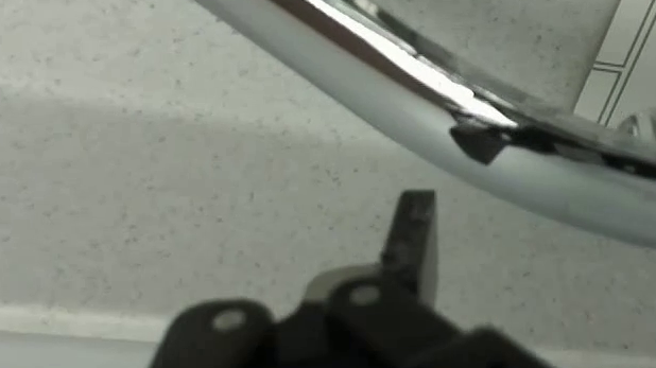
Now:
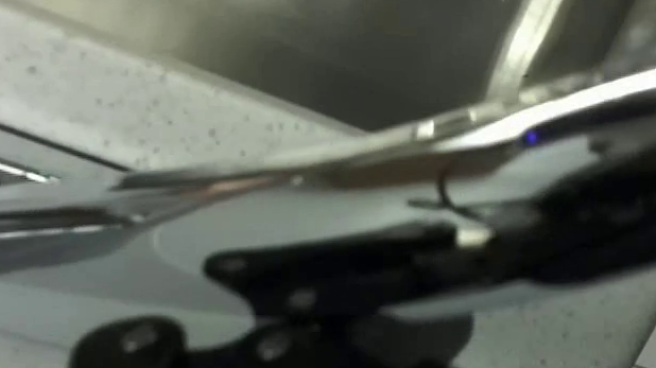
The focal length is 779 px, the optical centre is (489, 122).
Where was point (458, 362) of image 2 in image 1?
on the gripper
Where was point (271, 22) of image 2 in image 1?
out of view
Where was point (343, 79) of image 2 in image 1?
out of view
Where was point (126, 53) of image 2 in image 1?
out of view
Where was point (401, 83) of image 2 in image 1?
out of view
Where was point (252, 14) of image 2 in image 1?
out of view
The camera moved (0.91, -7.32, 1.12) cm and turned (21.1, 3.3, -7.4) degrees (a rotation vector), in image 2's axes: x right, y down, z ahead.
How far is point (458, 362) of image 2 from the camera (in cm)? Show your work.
In image 1: it moves with the camera, so can't triangulate
Depth by eye ≈ 9.3 cm
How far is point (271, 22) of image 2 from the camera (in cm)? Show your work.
In image 1: out of view, so can't triangulate
Depth by eye ≈ 36.3 cm
